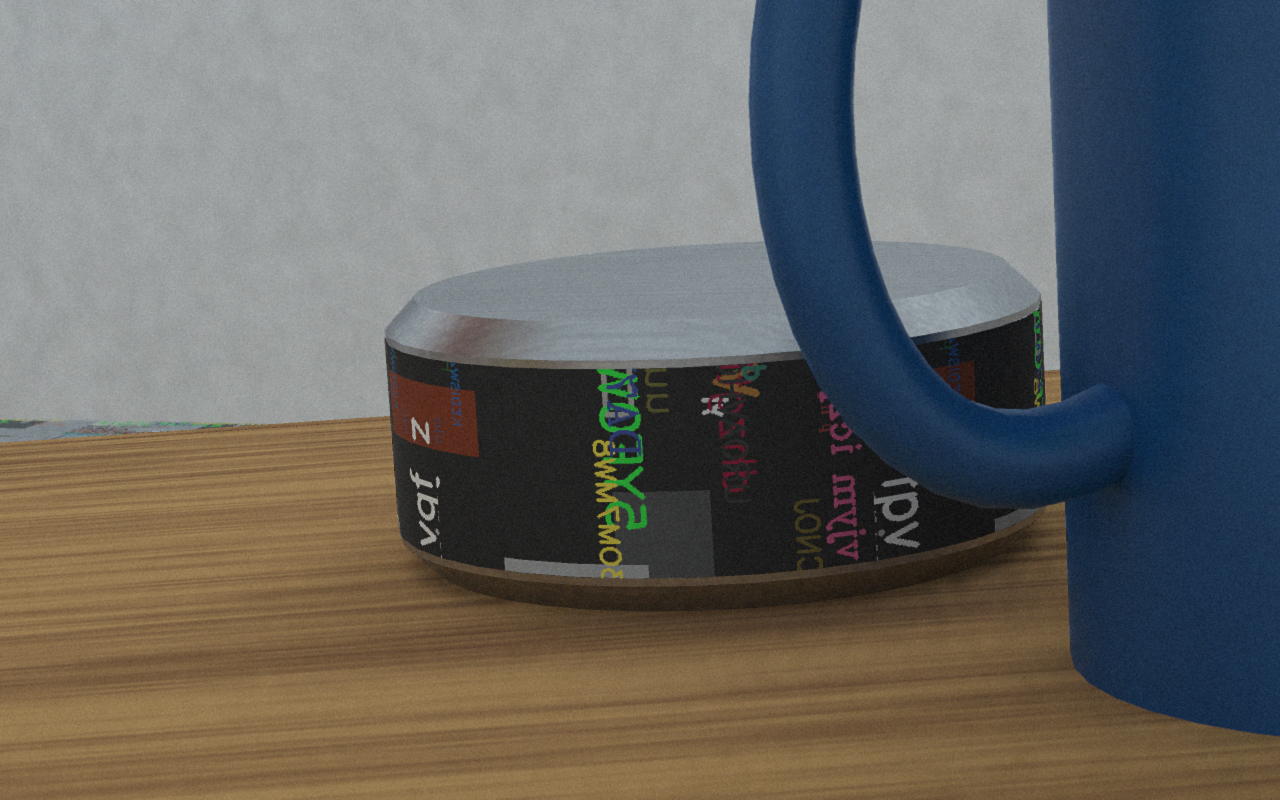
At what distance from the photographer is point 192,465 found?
461 millimetres

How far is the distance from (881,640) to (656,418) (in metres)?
0.037

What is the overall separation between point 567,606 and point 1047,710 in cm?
7.5

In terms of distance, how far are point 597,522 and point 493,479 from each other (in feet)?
0.050

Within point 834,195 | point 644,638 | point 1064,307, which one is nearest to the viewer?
point 834,195

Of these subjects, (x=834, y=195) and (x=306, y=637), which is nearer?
(x=834, y=195)

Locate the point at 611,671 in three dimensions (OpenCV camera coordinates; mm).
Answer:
(-3, 30, 319)

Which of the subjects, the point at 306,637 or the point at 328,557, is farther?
the point at 328,557

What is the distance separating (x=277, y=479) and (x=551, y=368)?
0.376 feet

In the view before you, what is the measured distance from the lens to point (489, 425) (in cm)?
34.7

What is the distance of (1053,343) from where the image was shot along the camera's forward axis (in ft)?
12.464

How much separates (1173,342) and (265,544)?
157 millimetres

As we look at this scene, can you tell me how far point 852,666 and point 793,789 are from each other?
0.044 metres

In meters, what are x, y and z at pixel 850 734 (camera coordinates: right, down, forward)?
(0.021, 0.033, 0.290)

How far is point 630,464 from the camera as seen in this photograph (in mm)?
339

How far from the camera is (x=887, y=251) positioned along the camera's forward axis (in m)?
0.393

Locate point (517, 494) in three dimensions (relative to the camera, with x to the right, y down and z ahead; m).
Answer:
(-0.015, 0.011, 0.346)

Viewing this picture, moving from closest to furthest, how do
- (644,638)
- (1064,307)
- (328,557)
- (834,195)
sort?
(834,195) < (1064,307) < (644,638) < (328,557)

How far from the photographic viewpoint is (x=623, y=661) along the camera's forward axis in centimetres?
32.3

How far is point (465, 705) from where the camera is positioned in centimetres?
30.9

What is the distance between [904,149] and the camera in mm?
3892

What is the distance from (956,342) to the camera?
34.6 cm
